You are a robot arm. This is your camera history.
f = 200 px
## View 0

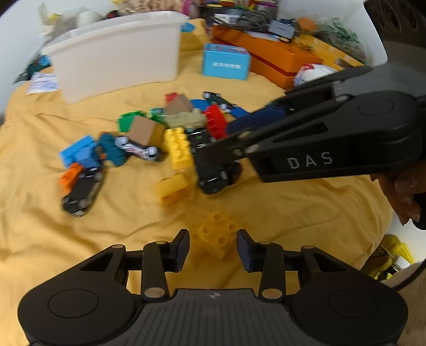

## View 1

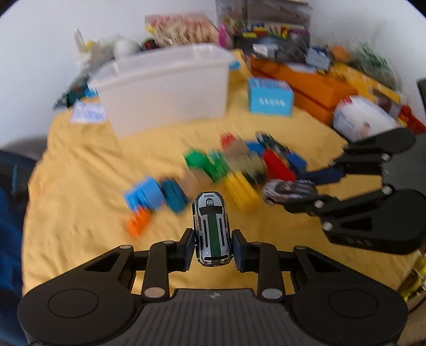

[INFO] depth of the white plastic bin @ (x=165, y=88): 30.8 centimetres
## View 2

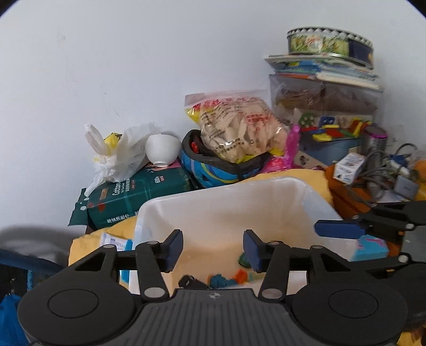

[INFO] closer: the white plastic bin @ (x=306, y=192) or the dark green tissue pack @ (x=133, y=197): the white plastic bin
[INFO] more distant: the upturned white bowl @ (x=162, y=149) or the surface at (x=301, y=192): the upturned white bowl @ (x=162, y=149)
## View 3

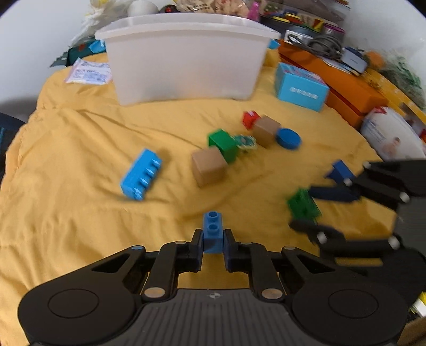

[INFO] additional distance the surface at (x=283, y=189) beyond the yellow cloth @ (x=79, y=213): 4.7 centimetres
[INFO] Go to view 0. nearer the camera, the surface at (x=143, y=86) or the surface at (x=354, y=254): the surface at (x=354, y=254)
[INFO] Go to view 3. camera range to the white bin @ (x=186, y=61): 24.2 centimetres
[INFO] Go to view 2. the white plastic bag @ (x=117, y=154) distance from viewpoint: 39.4 centimetres
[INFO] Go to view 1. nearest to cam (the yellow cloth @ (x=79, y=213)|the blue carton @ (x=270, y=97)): the yellow cloth
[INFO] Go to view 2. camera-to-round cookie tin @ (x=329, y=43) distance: 28.9 centimetres
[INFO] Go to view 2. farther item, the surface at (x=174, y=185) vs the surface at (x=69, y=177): the surface at (x=69, y=177)
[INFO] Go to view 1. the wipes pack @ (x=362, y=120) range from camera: 30.6 centimetres
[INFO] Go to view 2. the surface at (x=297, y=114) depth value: 49.4 centimetres
